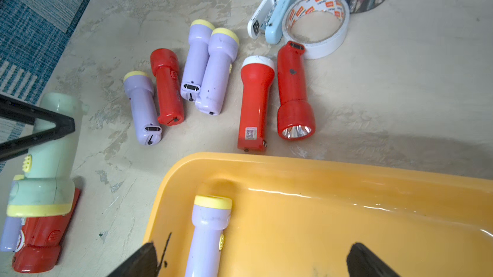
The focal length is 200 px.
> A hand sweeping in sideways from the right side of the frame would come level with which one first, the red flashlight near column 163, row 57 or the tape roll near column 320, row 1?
the tape roll
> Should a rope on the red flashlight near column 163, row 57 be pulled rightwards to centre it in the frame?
yes
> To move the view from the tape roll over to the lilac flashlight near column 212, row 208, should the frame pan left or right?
left
